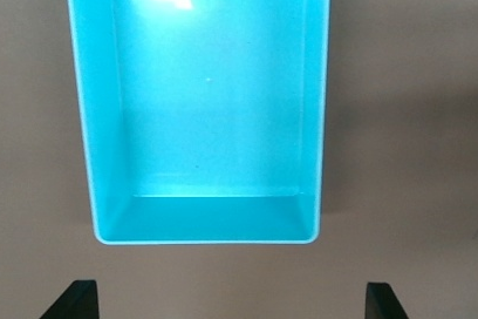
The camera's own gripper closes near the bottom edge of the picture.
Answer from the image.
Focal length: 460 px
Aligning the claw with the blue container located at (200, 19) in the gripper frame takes 59 mm to the left and 165 mm up.
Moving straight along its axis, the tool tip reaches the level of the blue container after 376 mm.
